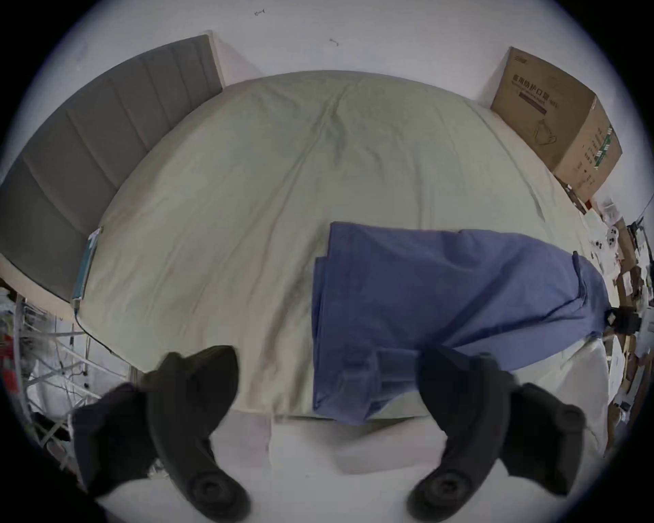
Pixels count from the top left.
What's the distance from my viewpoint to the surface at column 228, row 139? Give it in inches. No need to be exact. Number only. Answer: 12
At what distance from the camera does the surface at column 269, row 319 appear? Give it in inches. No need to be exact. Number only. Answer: 6
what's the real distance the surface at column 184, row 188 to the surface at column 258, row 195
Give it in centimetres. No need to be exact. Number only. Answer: 15
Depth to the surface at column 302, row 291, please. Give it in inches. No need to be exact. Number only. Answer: 7
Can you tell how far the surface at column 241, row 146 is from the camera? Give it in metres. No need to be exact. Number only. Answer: 0.28
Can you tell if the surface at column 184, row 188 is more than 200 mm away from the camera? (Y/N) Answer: Y
